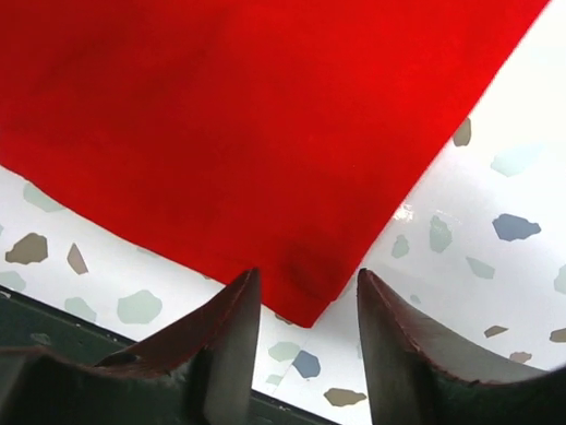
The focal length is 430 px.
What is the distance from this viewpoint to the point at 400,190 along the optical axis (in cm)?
16.2

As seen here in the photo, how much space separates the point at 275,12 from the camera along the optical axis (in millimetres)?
144

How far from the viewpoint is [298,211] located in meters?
0.166

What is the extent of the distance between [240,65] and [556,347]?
7.14 inches

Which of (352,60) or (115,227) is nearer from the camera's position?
(352,60)

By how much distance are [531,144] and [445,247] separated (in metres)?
0.050

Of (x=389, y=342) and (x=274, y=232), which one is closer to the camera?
(x=389, y=342)

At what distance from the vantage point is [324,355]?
192mm

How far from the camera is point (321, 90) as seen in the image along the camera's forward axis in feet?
0.496

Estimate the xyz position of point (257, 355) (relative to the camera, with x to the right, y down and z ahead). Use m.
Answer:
(-0.011, 0.065, 0.194)

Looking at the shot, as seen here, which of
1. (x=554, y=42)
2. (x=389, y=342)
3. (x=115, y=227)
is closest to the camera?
(x=389, y=342)

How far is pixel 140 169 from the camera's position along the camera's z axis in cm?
16.5

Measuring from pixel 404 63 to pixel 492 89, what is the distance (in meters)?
0.034

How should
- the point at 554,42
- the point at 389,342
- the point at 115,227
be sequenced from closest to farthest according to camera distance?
the point at 389,342 → the point at 554,42 → the point at 115,227

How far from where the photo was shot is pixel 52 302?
19.0cm

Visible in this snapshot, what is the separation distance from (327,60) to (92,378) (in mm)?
130

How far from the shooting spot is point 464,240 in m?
0.169

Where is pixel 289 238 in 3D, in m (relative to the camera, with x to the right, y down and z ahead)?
(0.003, 0.010, 0.170)

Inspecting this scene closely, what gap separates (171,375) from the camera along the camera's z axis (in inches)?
2.38

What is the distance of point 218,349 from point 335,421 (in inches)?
5.73

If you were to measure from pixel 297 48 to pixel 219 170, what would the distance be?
0.051 m

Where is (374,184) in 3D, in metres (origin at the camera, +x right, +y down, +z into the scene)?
(0.035, -0.011, 0.161)
